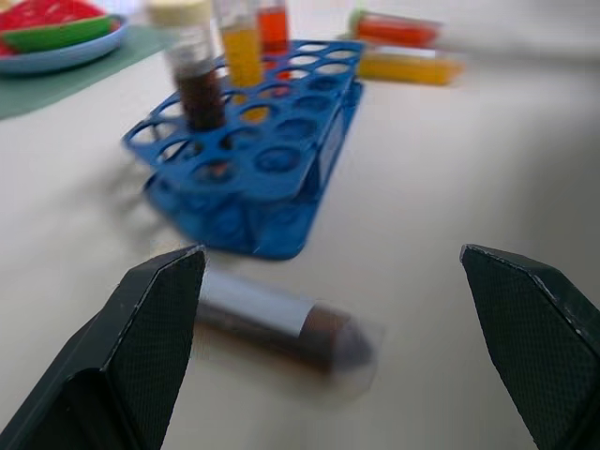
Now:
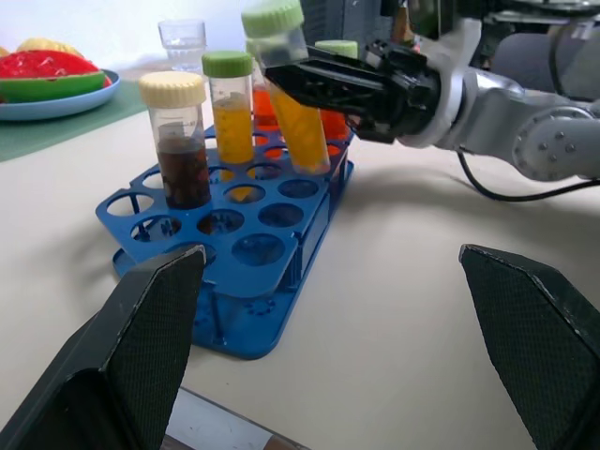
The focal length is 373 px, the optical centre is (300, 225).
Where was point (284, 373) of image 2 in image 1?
[310, 271]
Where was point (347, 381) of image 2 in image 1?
[368, 273]
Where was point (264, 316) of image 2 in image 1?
[290, 224]
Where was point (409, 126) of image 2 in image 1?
moved
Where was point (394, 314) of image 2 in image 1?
[411, 216]
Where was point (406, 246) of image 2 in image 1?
[423, 155]
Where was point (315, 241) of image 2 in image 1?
[332, 156]
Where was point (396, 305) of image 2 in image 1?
[413, 208]
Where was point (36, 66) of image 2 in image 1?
[44, 13]
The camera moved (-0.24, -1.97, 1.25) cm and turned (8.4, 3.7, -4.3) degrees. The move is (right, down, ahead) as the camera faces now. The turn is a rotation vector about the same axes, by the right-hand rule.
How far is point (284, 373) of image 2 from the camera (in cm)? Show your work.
In image 1: (310, 271)
Lens distortion: small
Corrected for the turn = (310, 271) rotated by (-8.4, -3.7, 4.3) degrees = (280, 328)
Parallax in y = 328 - 373 = -45 px
Pixels from centre = 328 - 225 = 103 px
Depth = (focal length * move down - pixels from centre * move ahead) / parallax = (373 * (-1.97) - 103 * 1.25) / (-45) = (-734.81 - 128.75) / (-45) = -863.56 / (-45) = 19.2 cm
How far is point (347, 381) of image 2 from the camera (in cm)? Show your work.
In image 1: (368, 273)
Lens distortion: small
Corrected for the turn = (368, 273) rotated by (-8.4, -3.7, 4.3) degrees = (339, 334)
Parallax in y = 334 - 381 = -47 px
Pixels from centre = 334 - 225 = 109 px
Depth = (focal length * move down - pixels from centre * move ahead) / parallax = (373 * (-1.97) - 109 * 1.25) / (-47) = (-734.81 - 136.25) / (-47) = -871.06 / (-47) = 18.5 cm
